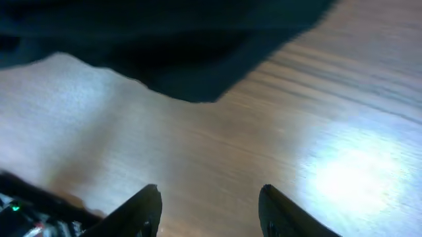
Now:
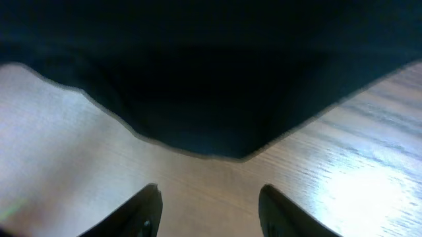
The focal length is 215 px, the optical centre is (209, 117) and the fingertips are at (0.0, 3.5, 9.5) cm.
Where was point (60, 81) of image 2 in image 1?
[93, 64]
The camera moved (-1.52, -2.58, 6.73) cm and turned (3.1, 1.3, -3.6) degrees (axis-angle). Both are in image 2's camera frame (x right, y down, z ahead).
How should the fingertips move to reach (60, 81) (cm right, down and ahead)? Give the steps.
Same point in image 1: (93, 64)
Lens distortion: small
Corrected for the turn = (93, 64) rotated by (-3.1, -1.3, 3.6) degrees = (91, 68)
Shift in x = 91 - 60 = 31 px
Pixels from centre = 91 - 209 = -118 px
Depth = (focal length * move right - pixels from centre * move ahead) / shift = (215 * (-1.52) - (-118) * 6.73) / 31 = (-326.8 - (-794.14)) / 31 = 467.34 / 31 = 15.1 cm
Right of the camera: about -10.6 cm
Down from the camera: about -2.6 cm
From the fingertips = (right, down, depth) - fingertips = (-10.6, -2.6, 15.1) - (0.0, 3.5, 9.5) = (-10.6, -6.1, 5.6) cm
Between the fingers? no
